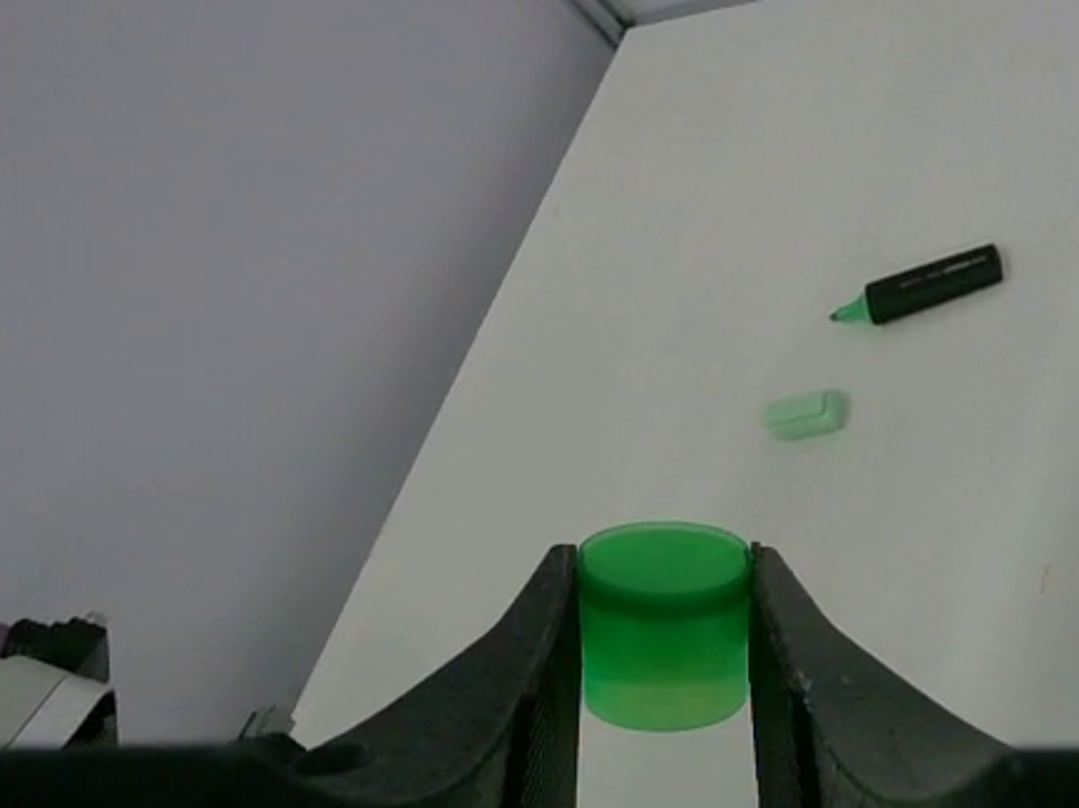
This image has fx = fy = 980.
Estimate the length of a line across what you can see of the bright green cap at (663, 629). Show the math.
True size ≈ 3.3 cm
Endpoints: (663, 523), (663, 732)
Size in pixels = 732 - 523 = 209 px
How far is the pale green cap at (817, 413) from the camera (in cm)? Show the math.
True size ≈ 4.9 cm
Endpoints: (763, 424), (849, 407)
Size in pixels = sqrt((849 - 763)^2 + (424 - 407)^2) = 88 px
Depth = focal length * true size / size in pixels = 980 * 4.9 / 88 = 54.6 cm
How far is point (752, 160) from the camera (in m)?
0.687
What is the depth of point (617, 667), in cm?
14.7
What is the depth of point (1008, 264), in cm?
51.7
